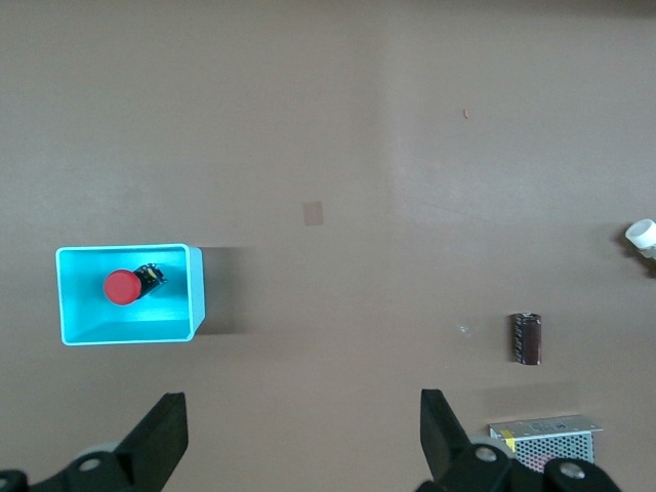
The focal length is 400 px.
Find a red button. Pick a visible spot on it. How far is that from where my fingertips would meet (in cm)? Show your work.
Where the fingertips would meet: pixel (306, 400), depth ~ 16.4 cm
Red button: pixel (121, 287), depth ~ 42.2 cm
Forward = object depth - fingertip depth = 42.2 - 16.4 = 25.8 cm
Right of the fingertips ~ -21.4 cm
Down from the fingertips ~ -2.3 cm
Distance = sqrt(forward**2 + right**2 + down**2) = sqrt(25.8**2 + (-21.4)**2 + (-2.3)**2) = 33.6 cm
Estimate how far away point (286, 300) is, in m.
0.508
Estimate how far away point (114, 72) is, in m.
0.485
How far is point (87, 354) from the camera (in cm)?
50.5
